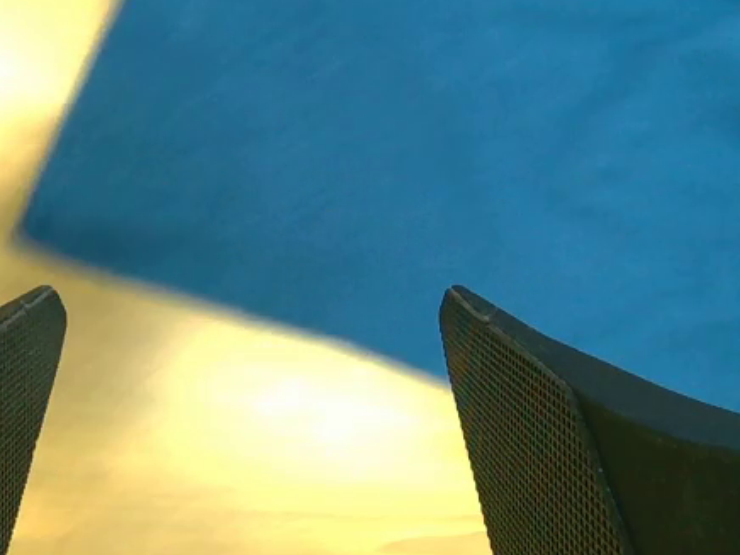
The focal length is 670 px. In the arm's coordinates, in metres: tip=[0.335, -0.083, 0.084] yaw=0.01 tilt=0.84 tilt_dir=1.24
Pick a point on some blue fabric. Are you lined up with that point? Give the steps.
Blue fabric: pixel (487, 50)
Going straight down, the gripper lands at: (183, 261)
Error right in the picture: about 0.111 m
Error up in the picture: about 0.071 m
Picture right, in the arm's axes = (cos(yaw), sin(yaw)) = (cos(0.01), sin(0.01)) = (1.000, 0.010)
Picture up, in the arm's axes = (-sin(yaw), cos(yaw)) = (-0.010, 1.000)
Move = error right * picture right + error up * picture up = 0.111 * (1.000, 0.010) + 0.071 * (-0.010, 1.000) = (0.110, 0.072) m
New position = tip + move = (0.335, -0.083) + (0.110, 0.072) = (0.445, -0.011) m
Length of the move = sqrt(0.110^2 + 0.072^2) = 0.131 m
Lined up (within 0.02 m)? 0.131 >= 0.02, so no
